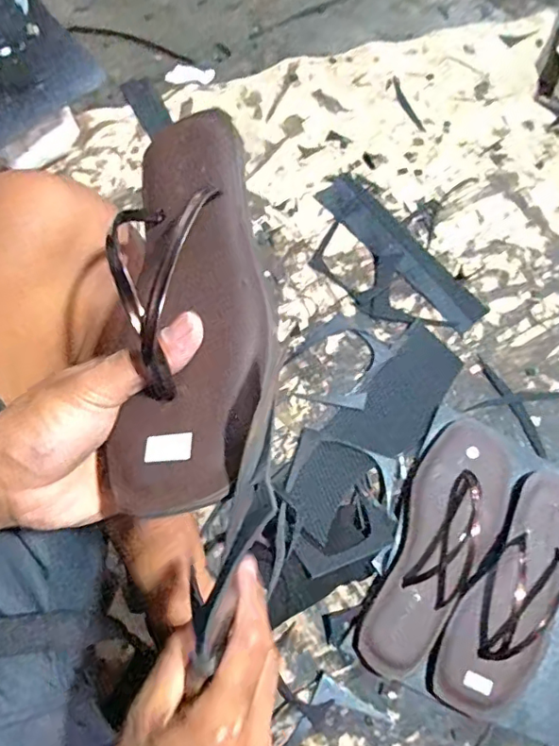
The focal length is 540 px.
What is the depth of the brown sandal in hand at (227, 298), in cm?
28.4
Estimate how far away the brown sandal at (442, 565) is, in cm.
54.1
